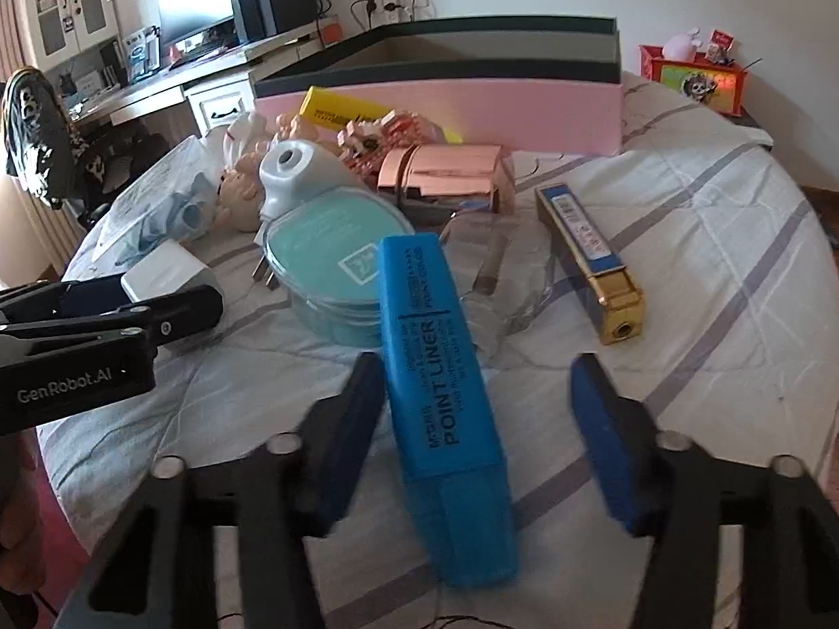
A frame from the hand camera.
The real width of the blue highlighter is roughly 1.0 inches.
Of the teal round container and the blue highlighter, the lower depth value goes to the blue highlighter.
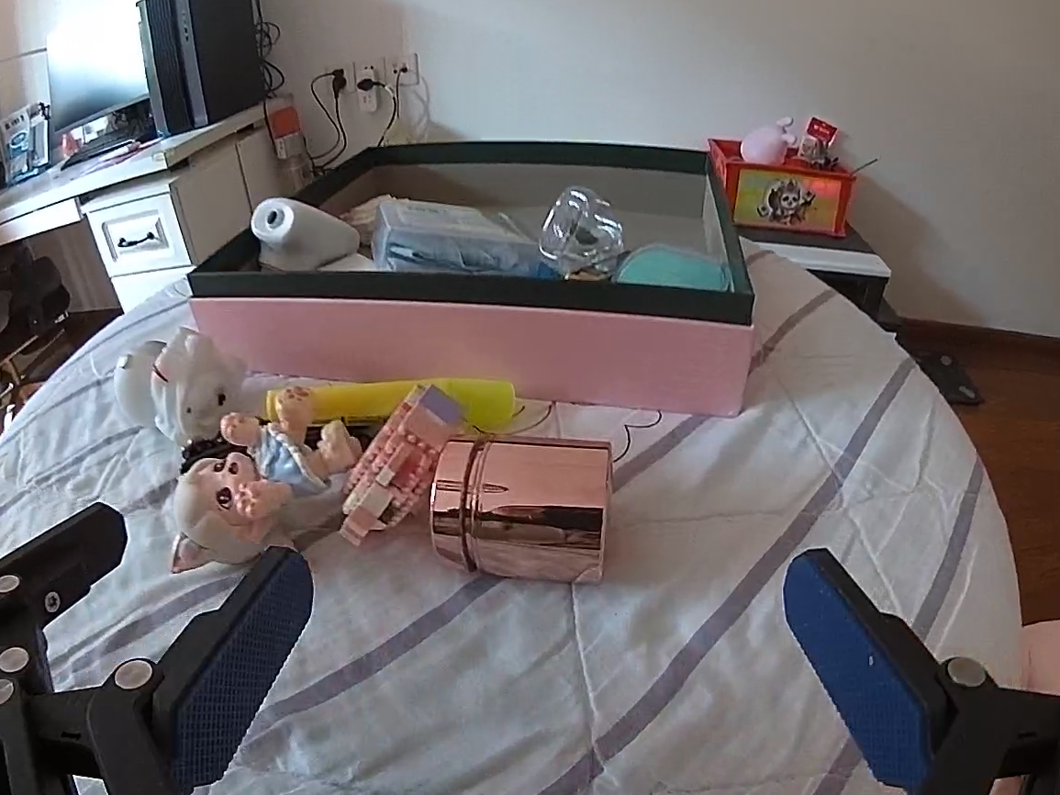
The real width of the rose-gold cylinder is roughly 2.0 inches.
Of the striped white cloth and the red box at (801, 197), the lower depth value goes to the striped white cloth.
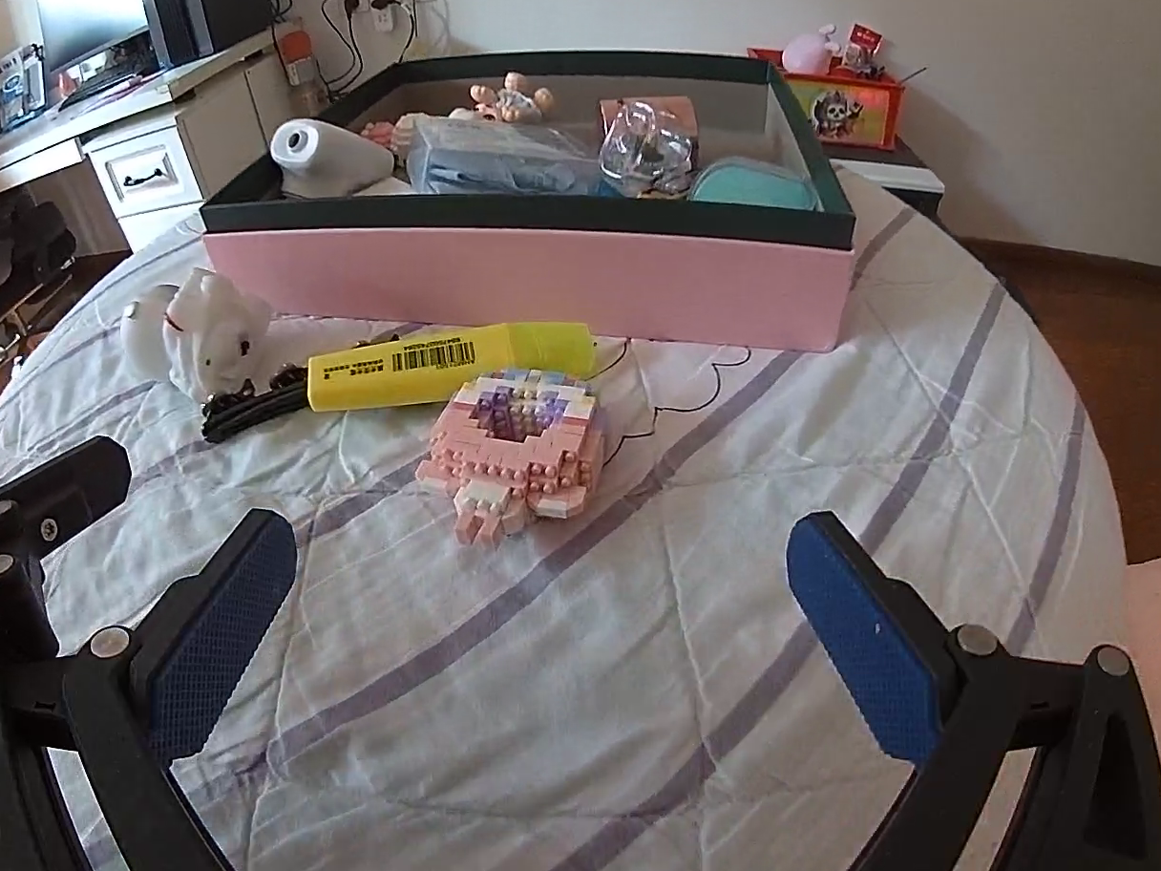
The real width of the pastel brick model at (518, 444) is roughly 2.2 inches.
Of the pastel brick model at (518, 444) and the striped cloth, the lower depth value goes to the striped cloth.
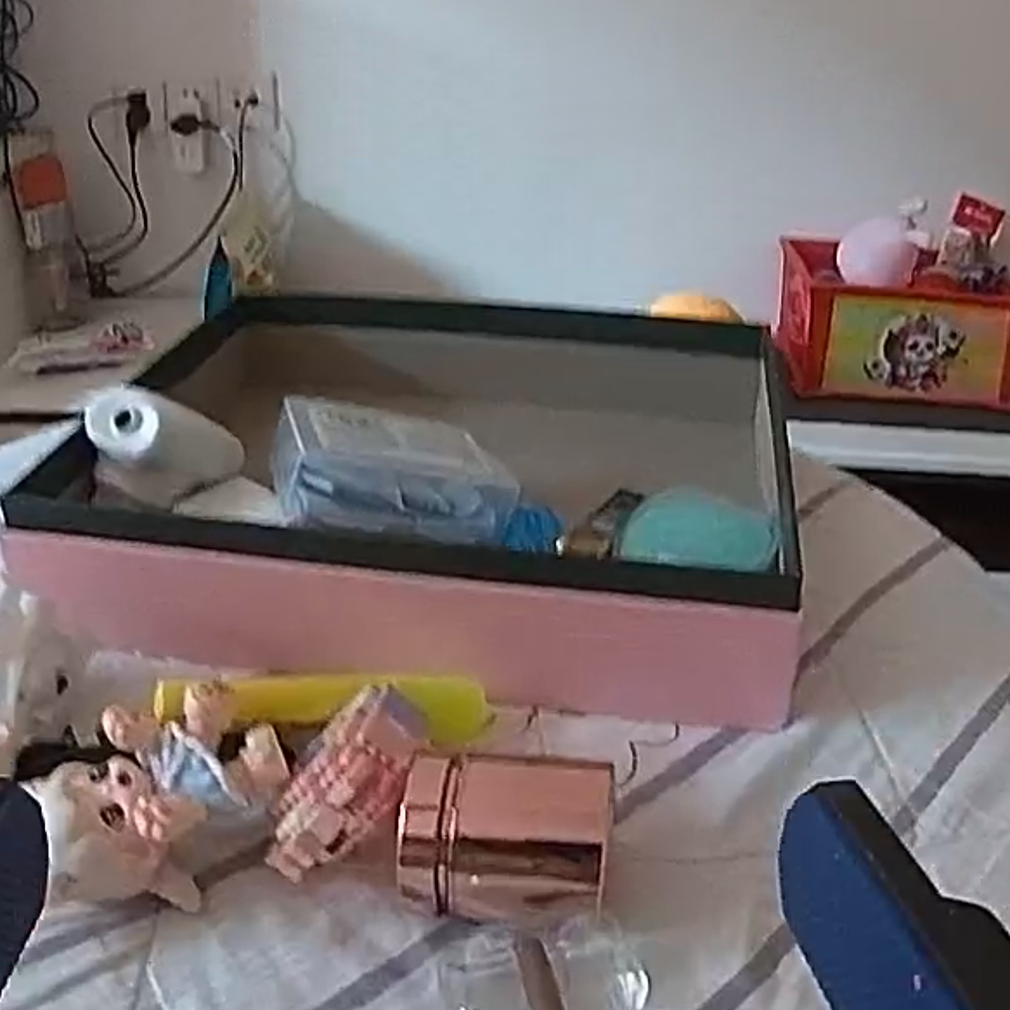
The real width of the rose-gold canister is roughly 2.0 inches.
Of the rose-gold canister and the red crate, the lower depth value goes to the rose-gold canister.
